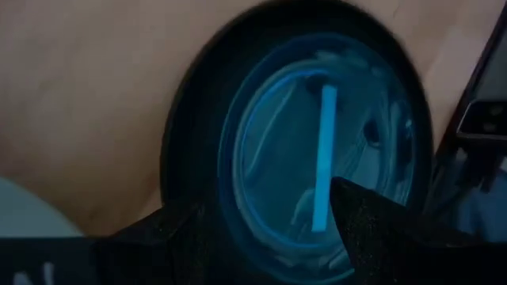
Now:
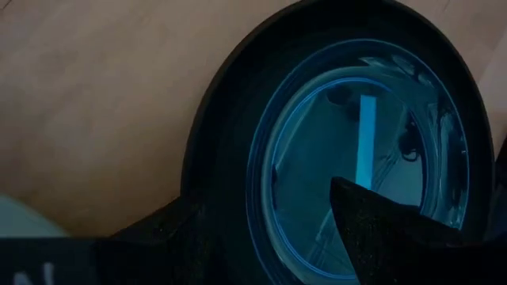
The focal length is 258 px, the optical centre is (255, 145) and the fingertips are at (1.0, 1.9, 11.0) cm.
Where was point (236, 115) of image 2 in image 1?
[208, 105]
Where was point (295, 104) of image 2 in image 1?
[262, 93]
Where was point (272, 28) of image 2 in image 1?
[239, 26]
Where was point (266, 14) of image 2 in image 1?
[232, 13]
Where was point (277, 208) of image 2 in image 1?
[249, 190]
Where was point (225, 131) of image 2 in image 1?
[198, 119]
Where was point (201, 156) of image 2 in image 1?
[175, 141]
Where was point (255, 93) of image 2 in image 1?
[225, 84]
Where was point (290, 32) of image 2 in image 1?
[256, 29]
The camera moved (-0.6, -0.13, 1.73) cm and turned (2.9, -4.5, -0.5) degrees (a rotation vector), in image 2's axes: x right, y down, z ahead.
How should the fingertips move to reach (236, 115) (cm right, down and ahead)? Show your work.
In image 1: (208, 105)
Lens distortion: small
Without the rotation = (208, 105) rotated by (-2.9, 4.5, 0.5) degrees = (229, 118)
Parallax in x = 229 - 236 = -7 px, too small to triangulate
Depth ≈ 12.6 cm
Right of the camera = (x - centre x) × depth / focal length = (236 - 255) × 12.6 / 258 = -0.9 cm
Down from the camera = (y - centre y) × depth / focal length = (115 - 145) × 12.6 / 258 = -1.5 cm
From the fingertips = (right, down, depth) - fingertips = (-0.9, -1.5, 12.6) - (1.0, 1.9, 11.0) = (-1.9, -3.4, 1.6) cm
Between the fingers? no
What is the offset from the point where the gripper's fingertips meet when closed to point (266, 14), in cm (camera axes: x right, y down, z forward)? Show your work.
In image 1: (232, 13)
Lens distortion: small, but the parallax is too slight for a reliable depth
Depth ≈ 14.4 cm
Right of the camera = (x - centre x) × depth / focal length = (266 - 255) × 14.4 / 258 = 0.6 cm
Down from the camera = (y - centre y) × depth / focal length = (14 - 145) × 14.4 / 258 = -7.3 cm
From the fingertips = (right, down, depth) - fingertips = (0.6, -7.3, 14.4) - (1.0, 1.9, 11.0) = (-0.4, -9.2, 3.4) cm
Between the fingers? no
